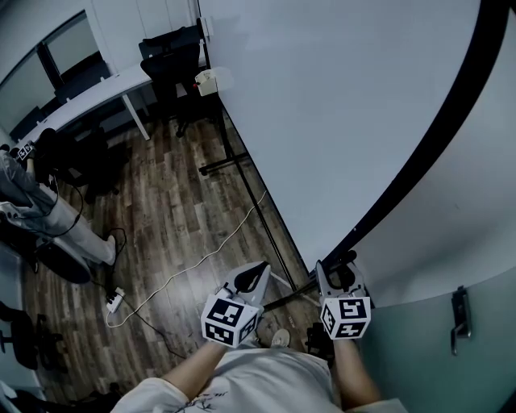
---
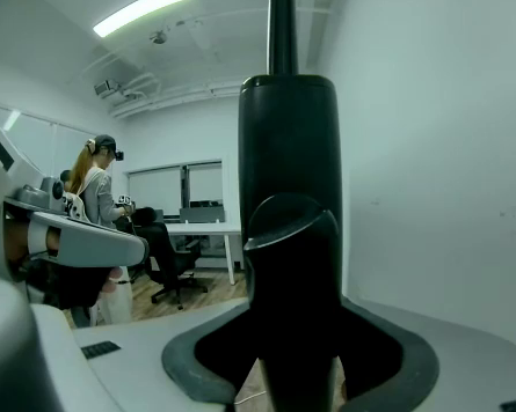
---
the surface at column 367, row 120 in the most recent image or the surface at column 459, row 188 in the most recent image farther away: the surface at column 367, row 120 in the most recent image
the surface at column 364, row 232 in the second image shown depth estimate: 1.06 metres
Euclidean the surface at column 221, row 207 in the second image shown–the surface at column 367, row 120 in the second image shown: 2.38 metres
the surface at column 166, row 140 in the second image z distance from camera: 3.14 metres
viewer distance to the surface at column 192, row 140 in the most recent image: 3.04 metres
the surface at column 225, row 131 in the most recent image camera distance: 2.91 metres
